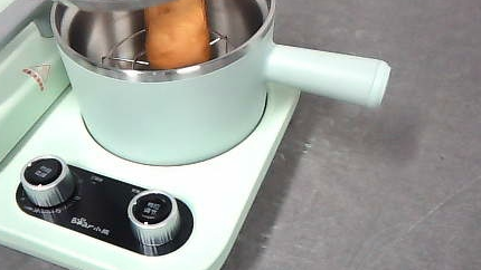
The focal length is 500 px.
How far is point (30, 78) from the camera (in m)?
0.397
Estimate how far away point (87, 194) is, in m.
0.361
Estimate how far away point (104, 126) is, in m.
0.367
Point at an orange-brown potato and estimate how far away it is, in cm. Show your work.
Location: (177, 23)
Edges: (146, 35), (207, 27)
Apparent span = sqrt((207 - 146)^2 + (35 - 27)^2) = 62 px
True span ≈ 4.3 cm
Depth = focal length * true span / apparent span = 500 * 4.3 / 62 = 34.7 cm
